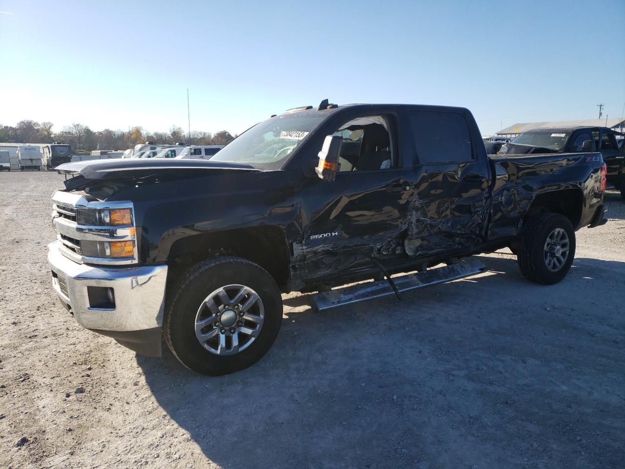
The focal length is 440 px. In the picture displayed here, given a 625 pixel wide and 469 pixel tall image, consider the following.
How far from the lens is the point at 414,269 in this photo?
15.1ft

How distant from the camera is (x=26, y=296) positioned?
4988 millimetres

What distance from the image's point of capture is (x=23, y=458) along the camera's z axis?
2.47 m

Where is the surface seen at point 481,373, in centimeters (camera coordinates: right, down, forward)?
(129, 107, 334)

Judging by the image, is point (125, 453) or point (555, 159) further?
point (555, 159)

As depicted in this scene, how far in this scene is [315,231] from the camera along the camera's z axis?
365cm

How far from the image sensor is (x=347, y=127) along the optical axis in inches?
171

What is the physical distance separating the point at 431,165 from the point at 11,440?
395cm

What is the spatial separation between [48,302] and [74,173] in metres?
2.24

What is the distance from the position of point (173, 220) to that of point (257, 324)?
1.03m

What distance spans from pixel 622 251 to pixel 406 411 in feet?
21.3

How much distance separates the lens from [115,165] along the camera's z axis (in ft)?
10.1

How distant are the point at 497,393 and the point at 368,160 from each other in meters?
2.30

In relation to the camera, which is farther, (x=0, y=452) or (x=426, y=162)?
(x=426, y=162)

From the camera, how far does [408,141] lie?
4.26 metres

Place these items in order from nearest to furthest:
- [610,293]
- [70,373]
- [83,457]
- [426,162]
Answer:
[83,457] < [70,373] < [426,162] < [610,293]

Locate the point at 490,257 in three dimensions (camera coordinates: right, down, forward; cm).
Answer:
(287, 37, 703)

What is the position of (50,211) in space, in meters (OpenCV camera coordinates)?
(-7.45, -0.66, 12.39)

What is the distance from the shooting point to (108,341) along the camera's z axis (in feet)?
13.1

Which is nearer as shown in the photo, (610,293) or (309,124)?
(309,124)

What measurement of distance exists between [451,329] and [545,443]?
1652 millimetres

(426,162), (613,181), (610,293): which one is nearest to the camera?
(426,162)

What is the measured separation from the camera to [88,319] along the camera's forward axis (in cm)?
297
